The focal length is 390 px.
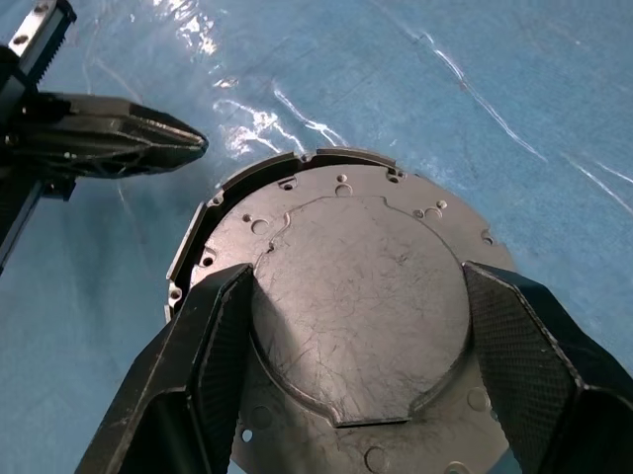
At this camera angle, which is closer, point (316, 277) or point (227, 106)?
point (316, 277)

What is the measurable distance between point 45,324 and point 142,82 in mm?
167

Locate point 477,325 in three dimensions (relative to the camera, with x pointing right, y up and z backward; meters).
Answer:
(0.038, -0.019, -0.091)

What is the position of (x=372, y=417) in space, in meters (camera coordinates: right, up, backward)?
(0.012, -0.036, -0.080)

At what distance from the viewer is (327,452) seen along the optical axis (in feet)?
0.263

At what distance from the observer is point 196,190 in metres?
0.206

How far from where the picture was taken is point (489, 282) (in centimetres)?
8.6

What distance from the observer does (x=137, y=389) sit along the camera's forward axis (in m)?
0.061

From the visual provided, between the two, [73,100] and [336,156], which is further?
[73,100]

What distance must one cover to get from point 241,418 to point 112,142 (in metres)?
0.121

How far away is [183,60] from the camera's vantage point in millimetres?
258

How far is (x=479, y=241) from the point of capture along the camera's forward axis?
0.108 metres

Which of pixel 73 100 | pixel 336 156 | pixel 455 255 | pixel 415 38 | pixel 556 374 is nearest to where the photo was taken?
pixel 556 374

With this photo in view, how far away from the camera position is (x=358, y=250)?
0.101 metres

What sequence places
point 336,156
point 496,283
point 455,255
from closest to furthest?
point 496,283 < point 455,255 < point 336,156

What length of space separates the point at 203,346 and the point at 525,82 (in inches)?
6.64

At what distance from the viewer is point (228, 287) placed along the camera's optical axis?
0.085 metres

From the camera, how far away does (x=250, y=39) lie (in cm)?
23.8

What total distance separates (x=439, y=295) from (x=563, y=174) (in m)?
0.088

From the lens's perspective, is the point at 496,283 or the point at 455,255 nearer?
the point at 496,283

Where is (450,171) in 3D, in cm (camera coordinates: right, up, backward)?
(5.7, 2.9, -15.9)

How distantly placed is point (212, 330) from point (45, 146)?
13.4 centimetres

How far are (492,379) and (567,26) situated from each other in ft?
0.544
